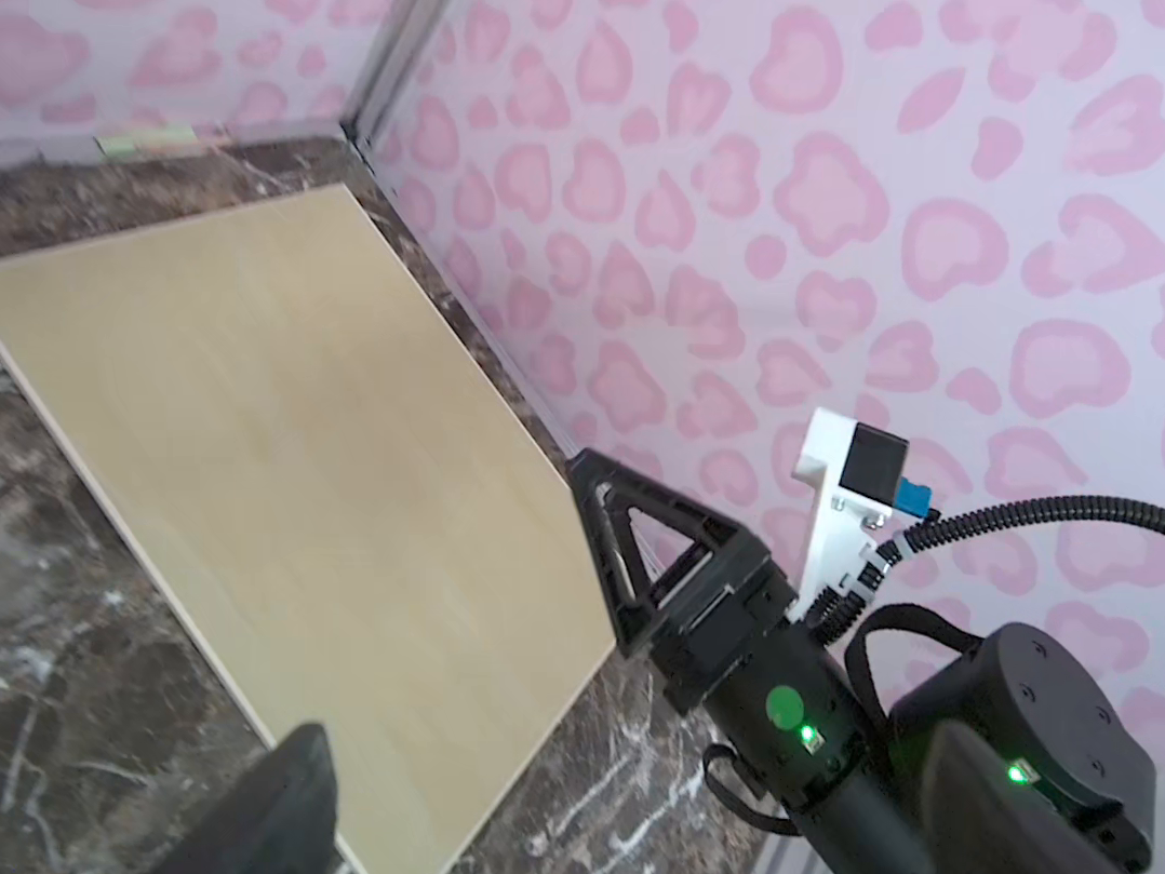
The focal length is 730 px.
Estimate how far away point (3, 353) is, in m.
0.432
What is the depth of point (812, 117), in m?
0.543
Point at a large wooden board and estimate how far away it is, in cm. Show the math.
Position in the image: (316, 471)
Edges: (150, 228), (521, 768)
Span in pixels = √((521 − 150)² + (768 − 228)²) = 655 px
Real span ≈ 44.6 cm
Depth = focal length × real span ÷ span in pixels = 730 × 44.6 ÷ 655 = 49.7 cm
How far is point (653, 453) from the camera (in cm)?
71.9
